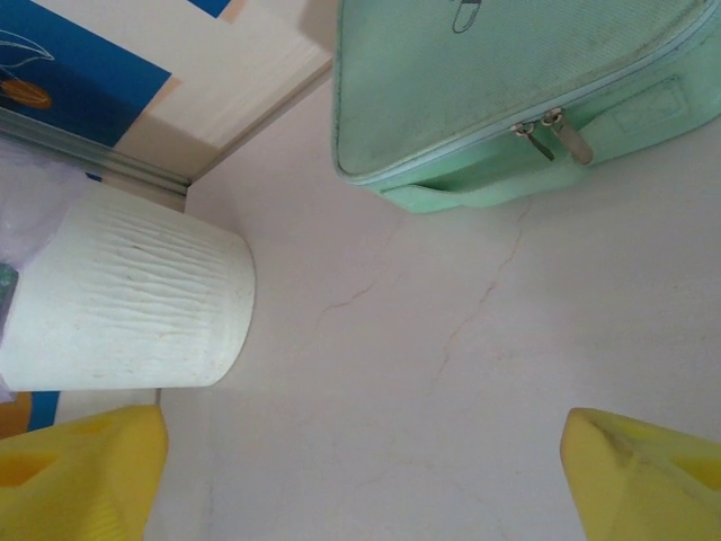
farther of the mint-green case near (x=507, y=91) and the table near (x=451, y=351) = The table.
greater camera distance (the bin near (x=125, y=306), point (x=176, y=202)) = Point (x=176, y=202).
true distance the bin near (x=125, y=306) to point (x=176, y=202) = 0.438 m.
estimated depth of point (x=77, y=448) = 0.071 m.
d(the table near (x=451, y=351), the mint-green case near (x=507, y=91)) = 0.186 m.
